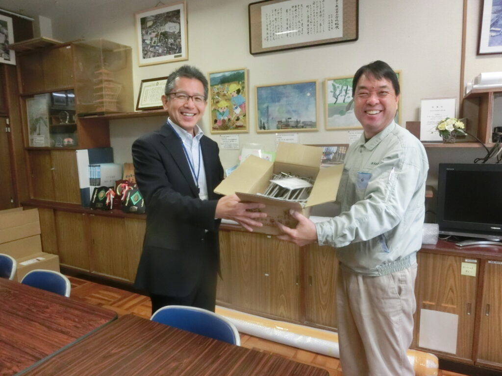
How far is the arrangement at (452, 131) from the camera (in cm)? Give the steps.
Endpoints: (435, 129), (465, 130)
True size: about 17.9 cm
Apparent size = sqrt((465 - 435)^2 + (130 - 129)^2) = 30 px
Focal length: about 350 px
Depth = focal length * true size / apparent size = 350 * 17.9 / 30 = 208.8 cm
